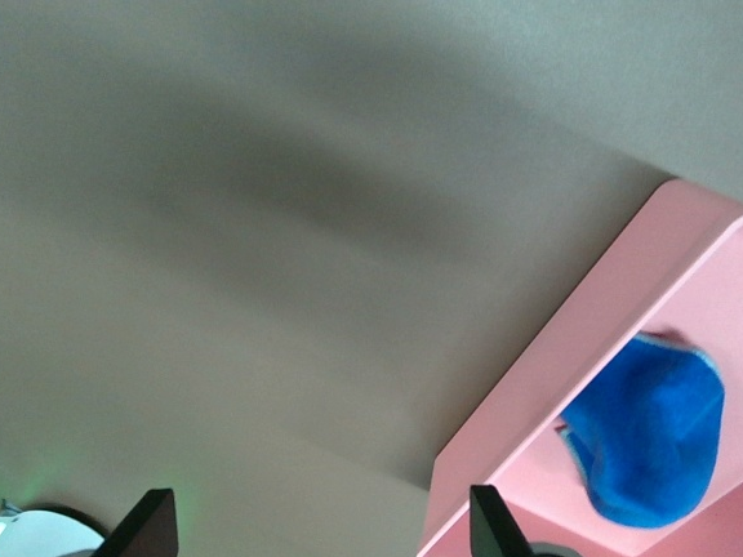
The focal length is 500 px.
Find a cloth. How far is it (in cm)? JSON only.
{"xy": [649, 445], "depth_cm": 36.9}
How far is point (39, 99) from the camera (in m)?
0.354
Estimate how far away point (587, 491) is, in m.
0.437
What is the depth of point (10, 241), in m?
0.418
